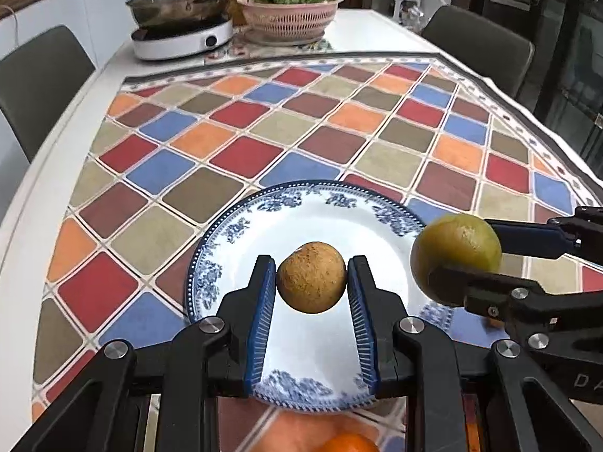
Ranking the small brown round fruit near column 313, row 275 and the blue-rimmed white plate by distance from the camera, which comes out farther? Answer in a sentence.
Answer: Of the small brown round fruit near column 313, row 275 and the blue-rimmed white plate, the more remote from the camera is the blue-rimmed white plate.
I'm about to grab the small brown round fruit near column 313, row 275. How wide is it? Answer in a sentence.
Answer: The small brown round fruit near column 313, row 275 is roughly 27 mm across.
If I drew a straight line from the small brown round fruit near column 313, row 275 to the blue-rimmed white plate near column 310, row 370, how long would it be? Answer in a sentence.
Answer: The distance of the small brown round fruit near column 313, row 275 from the blue-rimmed white plate near column 310, row 370 is about 129 mm.
